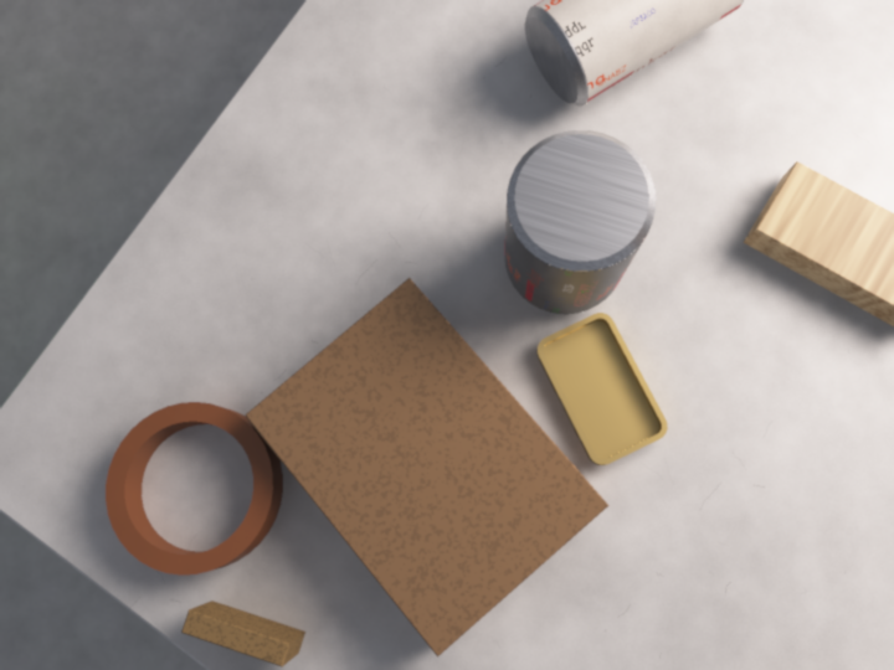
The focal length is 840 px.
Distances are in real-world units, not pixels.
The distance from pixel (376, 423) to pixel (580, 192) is 17 centimetres.
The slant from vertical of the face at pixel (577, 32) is 77°.
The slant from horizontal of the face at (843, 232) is 0°.
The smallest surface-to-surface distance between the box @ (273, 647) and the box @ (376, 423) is 6 centimetres.
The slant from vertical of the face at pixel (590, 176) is 90°.
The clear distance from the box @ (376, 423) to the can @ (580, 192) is 5 centimetres.
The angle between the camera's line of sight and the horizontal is 79°.
